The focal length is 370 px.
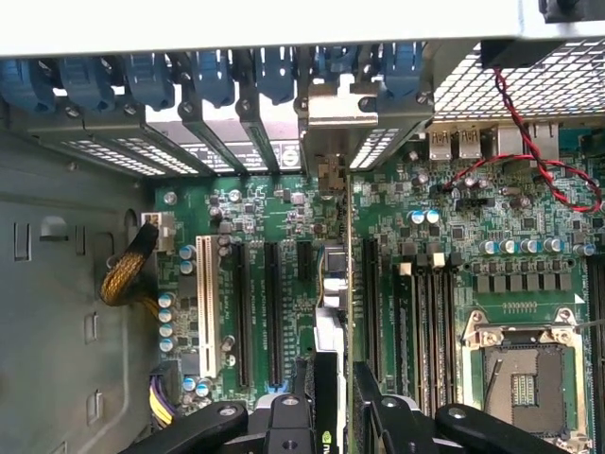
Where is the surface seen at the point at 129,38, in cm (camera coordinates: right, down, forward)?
(-4.1, -4.6, 8.8)

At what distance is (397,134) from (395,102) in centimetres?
2.6

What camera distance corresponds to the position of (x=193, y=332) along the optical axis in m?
0.237

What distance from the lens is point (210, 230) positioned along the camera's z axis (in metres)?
0.238

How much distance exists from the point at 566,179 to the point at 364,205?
13.2 centimetres

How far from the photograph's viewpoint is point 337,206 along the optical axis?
23.5 centimetres

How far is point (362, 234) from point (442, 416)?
154 mm

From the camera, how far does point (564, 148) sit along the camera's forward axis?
0.234 m

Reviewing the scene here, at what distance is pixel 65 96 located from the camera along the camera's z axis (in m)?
0.127

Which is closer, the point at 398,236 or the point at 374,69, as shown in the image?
the point at 374,69

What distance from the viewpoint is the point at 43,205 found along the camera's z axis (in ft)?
0.487

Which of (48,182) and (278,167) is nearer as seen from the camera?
(48,182)

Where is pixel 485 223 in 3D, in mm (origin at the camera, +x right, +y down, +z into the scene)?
(117, -5, 236)

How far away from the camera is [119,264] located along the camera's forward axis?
0.560 feet

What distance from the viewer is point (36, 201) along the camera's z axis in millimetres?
144

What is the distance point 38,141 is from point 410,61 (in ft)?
0.450

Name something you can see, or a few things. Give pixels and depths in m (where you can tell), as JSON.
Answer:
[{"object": "red-and-black cable", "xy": [536, 164]}, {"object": "gpu", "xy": [348, 245]}, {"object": "motherboard", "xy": [284, 212], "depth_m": 0.238}, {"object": "small capacitors", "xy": [168, 318], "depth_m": 0.230}, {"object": "blue latches", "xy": [209, 80], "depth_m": 0.116}]

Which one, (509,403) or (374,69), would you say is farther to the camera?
(509,403)
